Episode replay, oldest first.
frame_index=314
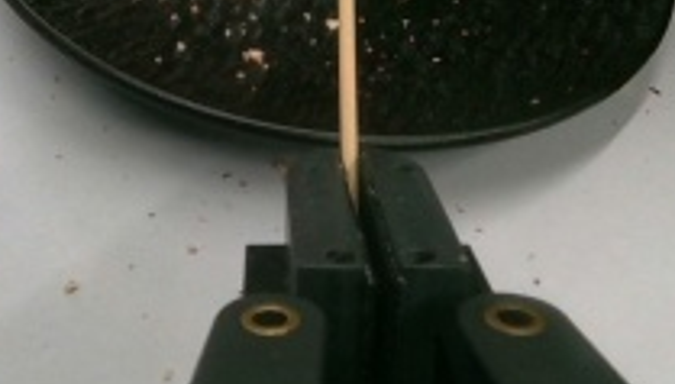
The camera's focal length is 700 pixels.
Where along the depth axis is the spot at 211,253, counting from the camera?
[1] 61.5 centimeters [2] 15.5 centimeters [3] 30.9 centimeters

[2] 15.5 centimeters

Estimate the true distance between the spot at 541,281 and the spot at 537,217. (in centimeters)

1.8 centimeters

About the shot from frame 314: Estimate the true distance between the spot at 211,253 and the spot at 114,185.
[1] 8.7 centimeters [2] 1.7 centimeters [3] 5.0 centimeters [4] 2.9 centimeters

[4] 2.9 centimeters

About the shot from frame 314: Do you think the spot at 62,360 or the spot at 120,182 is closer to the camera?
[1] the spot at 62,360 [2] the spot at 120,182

[1] the spot at 62,360

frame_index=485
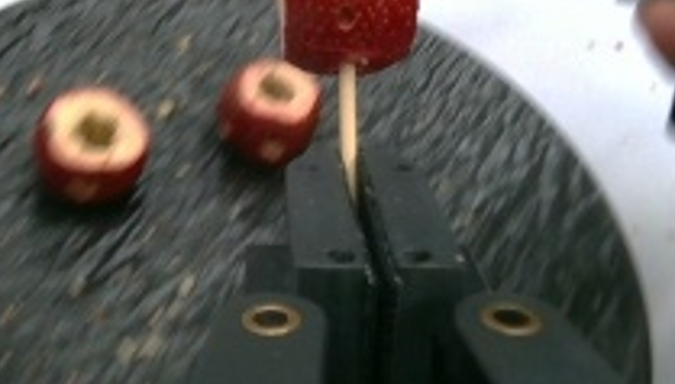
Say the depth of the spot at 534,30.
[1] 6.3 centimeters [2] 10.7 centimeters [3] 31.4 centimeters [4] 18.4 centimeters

[3] 31.4 centimeters

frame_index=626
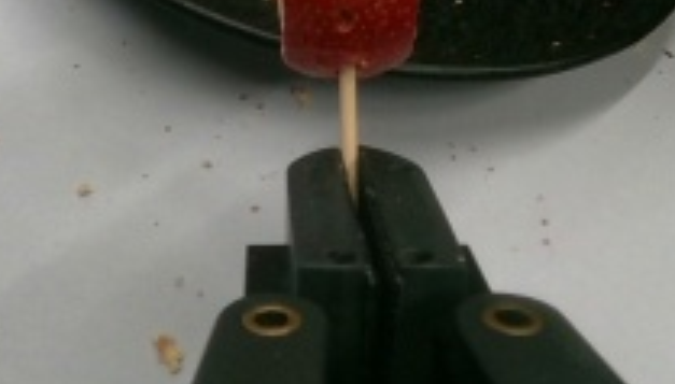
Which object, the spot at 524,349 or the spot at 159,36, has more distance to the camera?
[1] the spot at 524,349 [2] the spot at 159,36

[2] the spot at 159,36

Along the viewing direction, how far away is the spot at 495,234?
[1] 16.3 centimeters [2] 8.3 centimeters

[1] 16.3 centimeters

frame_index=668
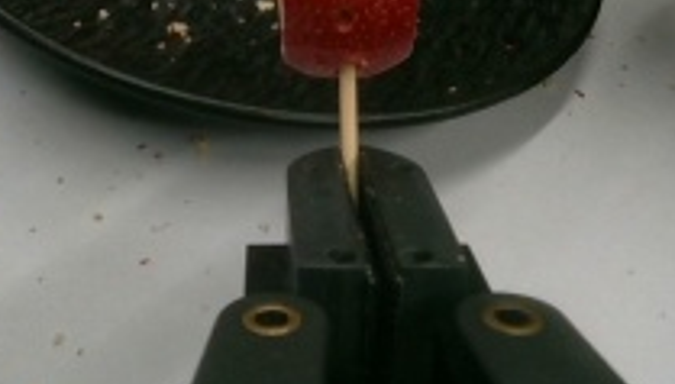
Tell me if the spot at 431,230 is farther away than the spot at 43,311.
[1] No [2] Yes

[1] No

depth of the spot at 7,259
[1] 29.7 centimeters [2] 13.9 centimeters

[2] 13.9 centimeters

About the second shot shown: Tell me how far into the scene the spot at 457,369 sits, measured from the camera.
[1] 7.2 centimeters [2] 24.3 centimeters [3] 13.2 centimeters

[1] 7.2 centimeters

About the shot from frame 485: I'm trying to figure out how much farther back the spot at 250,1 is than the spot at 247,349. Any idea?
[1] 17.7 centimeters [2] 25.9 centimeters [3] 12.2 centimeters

[1] 17.7 centimeters

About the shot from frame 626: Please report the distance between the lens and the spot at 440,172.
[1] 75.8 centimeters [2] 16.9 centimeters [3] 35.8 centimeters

[2] 16.9 centimeters

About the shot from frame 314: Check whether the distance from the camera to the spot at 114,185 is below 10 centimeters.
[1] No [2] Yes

[1] No

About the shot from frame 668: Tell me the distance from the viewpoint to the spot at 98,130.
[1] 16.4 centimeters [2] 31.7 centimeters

[1] 16.4 centimeters

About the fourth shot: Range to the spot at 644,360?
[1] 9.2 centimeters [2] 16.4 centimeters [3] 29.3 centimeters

[2] 16.4 centimeters

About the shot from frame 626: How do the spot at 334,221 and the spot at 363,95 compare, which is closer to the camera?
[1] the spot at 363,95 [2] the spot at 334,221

[2] the spot at 334,221

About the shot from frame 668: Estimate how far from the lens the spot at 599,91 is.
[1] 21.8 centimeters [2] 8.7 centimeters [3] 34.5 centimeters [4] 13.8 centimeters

[1] 21.8 centimeters

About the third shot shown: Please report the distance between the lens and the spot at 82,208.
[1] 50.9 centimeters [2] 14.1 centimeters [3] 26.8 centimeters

[2] 14.1 centimeters

